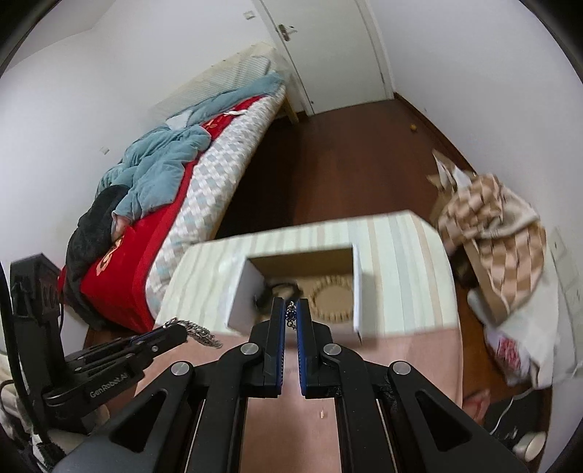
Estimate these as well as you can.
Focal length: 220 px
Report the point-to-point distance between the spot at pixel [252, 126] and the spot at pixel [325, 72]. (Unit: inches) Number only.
49.3

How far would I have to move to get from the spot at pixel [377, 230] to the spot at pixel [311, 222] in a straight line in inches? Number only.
27.9

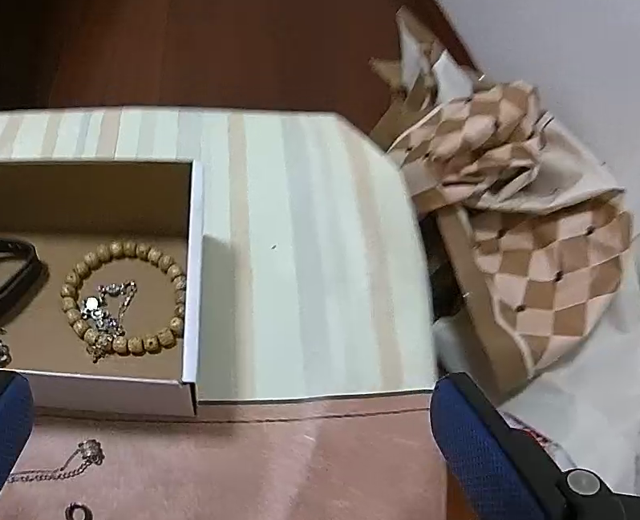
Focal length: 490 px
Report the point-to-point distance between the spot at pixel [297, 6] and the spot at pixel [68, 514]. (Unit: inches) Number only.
51.2

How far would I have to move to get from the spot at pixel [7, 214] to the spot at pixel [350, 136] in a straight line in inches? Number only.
9.5

